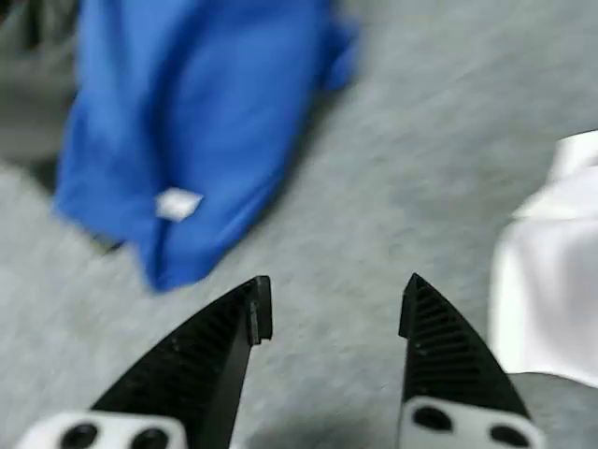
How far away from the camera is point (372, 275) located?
0.262 m

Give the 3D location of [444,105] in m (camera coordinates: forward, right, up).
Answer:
(0.239, 0.087, 0.064)

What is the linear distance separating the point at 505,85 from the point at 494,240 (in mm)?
90

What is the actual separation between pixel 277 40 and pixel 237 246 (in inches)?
4.70

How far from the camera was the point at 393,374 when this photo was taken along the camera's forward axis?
0.903 ft

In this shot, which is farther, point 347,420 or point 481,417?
point 347,420

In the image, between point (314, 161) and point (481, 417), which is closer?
point (481, 417)

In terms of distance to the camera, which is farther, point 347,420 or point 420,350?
point 347,420

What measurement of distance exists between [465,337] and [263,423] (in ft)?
0.732

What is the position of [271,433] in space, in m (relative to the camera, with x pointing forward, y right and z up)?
(0.286, -0.011, -0.144)

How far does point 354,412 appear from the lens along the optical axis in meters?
0.281

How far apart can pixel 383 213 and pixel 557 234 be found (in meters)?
0.099

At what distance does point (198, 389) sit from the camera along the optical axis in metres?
0.086

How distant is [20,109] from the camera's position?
0.232 metres

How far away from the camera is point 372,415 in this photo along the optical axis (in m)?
0.282

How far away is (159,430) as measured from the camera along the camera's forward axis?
7.3cm

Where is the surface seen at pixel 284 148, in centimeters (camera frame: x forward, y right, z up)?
(20.5, -0.2, 3.4)

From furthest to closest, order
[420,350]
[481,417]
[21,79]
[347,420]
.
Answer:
[347,420]
[21,79]
[420,350]
[481,417]

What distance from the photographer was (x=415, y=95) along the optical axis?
237 millimetres

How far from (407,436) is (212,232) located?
0.169 metres

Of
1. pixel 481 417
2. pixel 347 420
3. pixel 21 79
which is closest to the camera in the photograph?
pixel 481 417

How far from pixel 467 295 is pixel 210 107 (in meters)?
0.191

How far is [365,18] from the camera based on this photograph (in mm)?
231
